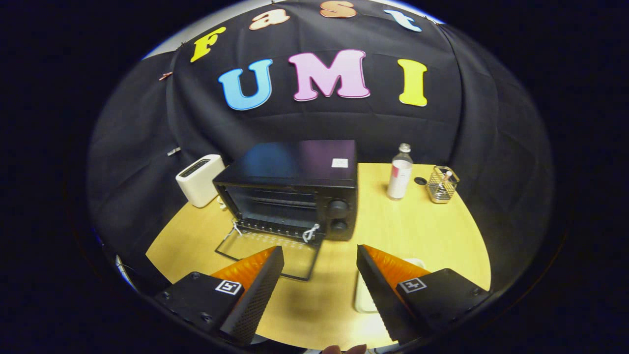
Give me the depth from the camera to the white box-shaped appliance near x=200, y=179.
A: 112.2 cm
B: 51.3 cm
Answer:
B
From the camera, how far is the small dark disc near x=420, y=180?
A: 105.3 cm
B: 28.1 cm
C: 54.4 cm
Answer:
C
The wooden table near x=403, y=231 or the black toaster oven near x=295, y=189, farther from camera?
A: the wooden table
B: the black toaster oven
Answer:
A
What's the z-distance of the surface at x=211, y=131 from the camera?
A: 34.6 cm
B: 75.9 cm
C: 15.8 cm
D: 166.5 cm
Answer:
B
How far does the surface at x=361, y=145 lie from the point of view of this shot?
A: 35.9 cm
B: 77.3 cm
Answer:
B
